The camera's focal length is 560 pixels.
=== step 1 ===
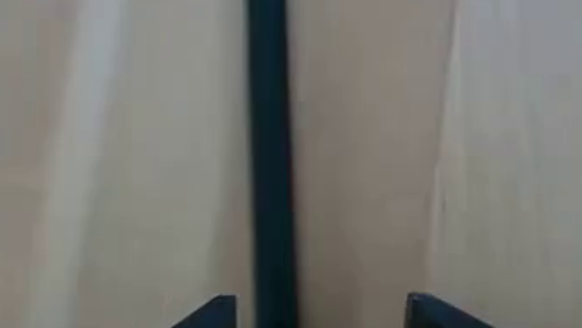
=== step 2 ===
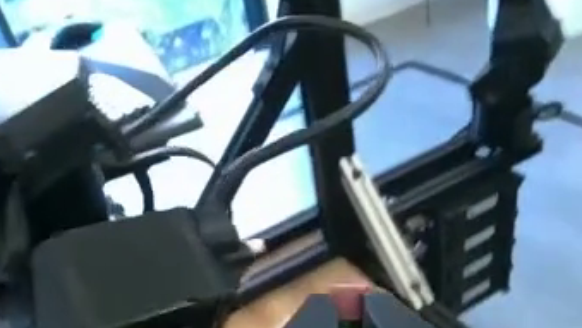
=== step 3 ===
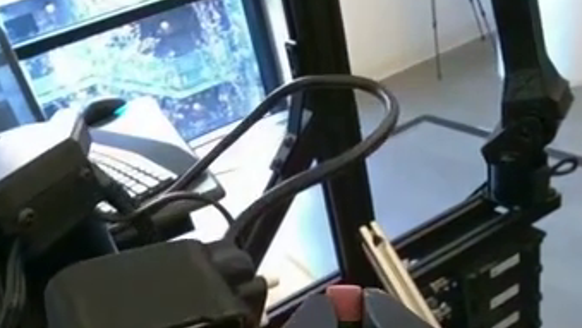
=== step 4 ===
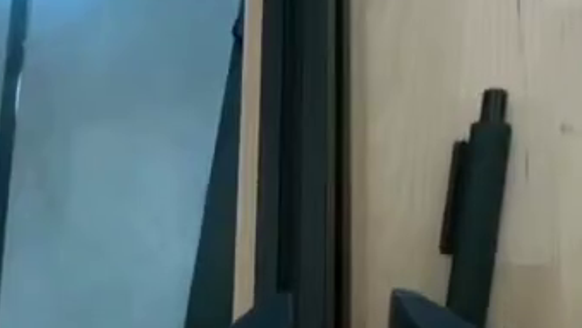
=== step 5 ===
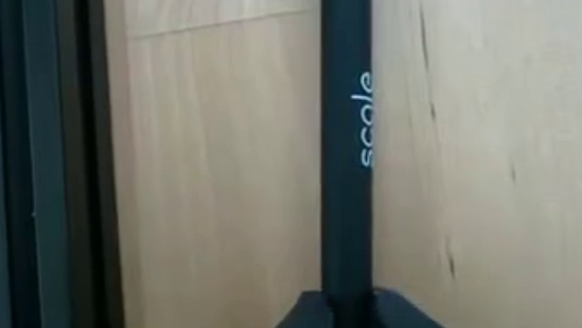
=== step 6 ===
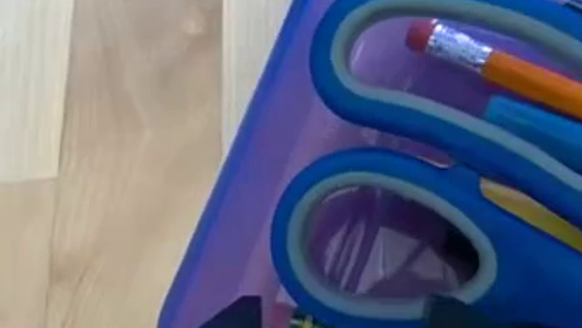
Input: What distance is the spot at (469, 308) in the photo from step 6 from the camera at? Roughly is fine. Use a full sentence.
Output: Looking through the camera, the spot at (469, 308) in the photo from step 6 is about 9 cm away.
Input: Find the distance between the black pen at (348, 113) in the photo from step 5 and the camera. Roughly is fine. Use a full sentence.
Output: The black pen at (348, 113) in the photo from step 5 appears at a camera distance of 9 cm.
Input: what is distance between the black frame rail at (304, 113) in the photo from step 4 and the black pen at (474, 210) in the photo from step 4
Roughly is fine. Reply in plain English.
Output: Straight-line distance, the black frame rail at (304, 113) in the photo from step 4 to the black pen at (474, 210) in the photo from step 4: 5 cm.
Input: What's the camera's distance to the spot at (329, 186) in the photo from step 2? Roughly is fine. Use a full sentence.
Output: From where the picture was taken, the spot at (329, 186) in the photo from step 2 is about 53 cm away.
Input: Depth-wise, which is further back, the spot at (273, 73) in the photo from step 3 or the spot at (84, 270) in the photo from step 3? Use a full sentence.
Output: Of the spot at (273, 73) in the photo from step 3 and the spot at (84, 270) in the photo from step 3, the one with the larger depth is the spot at (273, 73) in the photo from step 3.
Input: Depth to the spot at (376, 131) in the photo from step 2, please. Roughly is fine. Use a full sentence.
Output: The spot at (376, 131) in the photo from step 2 sits 235 cm from the camera.
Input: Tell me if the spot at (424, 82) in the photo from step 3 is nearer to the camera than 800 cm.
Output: yep
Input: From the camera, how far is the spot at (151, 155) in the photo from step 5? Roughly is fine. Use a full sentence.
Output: Measured from the camera, the spot at (151, 155) in the photo from step 5 is 10 cm away.
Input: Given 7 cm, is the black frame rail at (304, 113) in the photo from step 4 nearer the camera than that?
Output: nope
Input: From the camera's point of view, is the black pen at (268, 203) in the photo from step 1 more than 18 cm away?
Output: nope
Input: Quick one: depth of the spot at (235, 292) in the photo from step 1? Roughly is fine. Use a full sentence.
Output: The depth at the spot at (235, 292) in the photo from step 1 is 13 cm.
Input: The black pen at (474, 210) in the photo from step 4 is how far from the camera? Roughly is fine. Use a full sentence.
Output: The camera is separated from the black pen at (474, 210) in the photo from step 4 by 14 cm.
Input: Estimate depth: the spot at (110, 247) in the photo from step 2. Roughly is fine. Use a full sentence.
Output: Along the camera's viewing axis, the spot at (110, 247) in the photo from step 2 is 16 cm out.
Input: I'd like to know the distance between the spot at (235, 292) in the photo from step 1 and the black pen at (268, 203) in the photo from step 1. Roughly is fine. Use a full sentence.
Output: The spot at (235, 292) in the photo from step 1 and the black pen at (268, 203) in the photo from step 1 are 2 cm apart.
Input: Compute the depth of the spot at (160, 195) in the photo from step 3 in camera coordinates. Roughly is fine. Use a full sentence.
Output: From the lens, the spot at (160, 195) in the photo from step 3 is about 69 cm away.
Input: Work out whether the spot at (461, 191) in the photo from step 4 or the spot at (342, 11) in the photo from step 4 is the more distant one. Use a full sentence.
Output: Out of the spot at (461, 191) in the photo from step 4 and the spot at (342, 11) in the photo from step 4, the one further from the camera is the spot at (342, 11) in the photo from step 4.
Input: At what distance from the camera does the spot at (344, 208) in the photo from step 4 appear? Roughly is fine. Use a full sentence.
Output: The camera is separated from the spot at (344, 208) in the photo from step 4 by 15 cm.
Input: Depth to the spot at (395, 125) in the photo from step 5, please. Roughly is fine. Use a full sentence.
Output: Measured from the camera, the spot at (395, 125) in the photo from step 5 is 9 cm away.
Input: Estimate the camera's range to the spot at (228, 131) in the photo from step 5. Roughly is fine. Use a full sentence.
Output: As far as I can tell, the spot at (228, 131) in the photo from step 5 is 10 cm from the camera.
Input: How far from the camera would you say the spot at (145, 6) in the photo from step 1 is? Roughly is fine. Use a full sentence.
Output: Seen from the camera, the spot at (145, 6) in the photo from step 1 lies at a depth of 15 cm.
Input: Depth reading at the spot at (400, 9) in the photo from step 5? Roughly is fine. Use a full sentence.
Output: The estimated depth of the spot at (400, 9) in the photo from step 5 from the camera is 10 cm.
